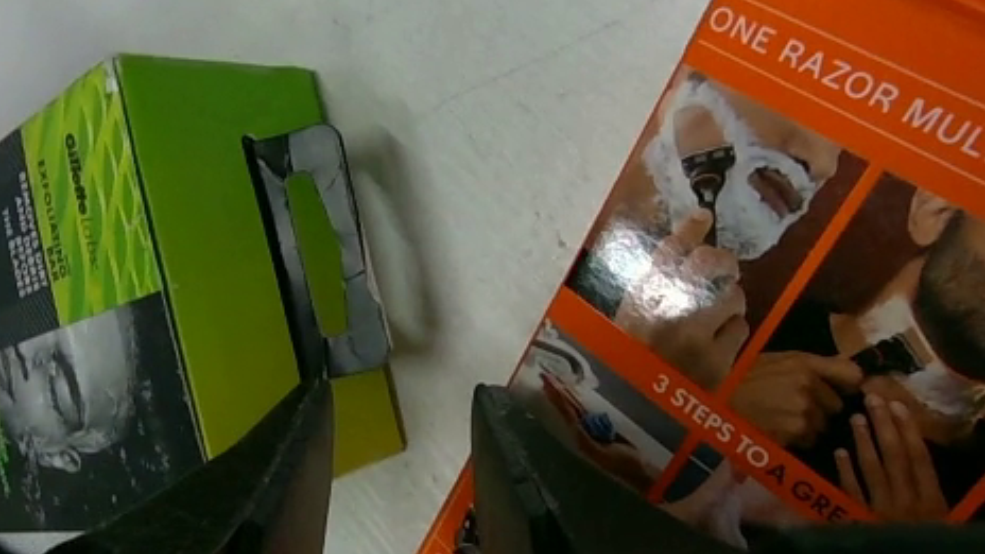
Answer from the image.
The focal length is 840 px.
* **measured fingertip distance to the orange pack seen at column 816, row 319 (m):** 0.07
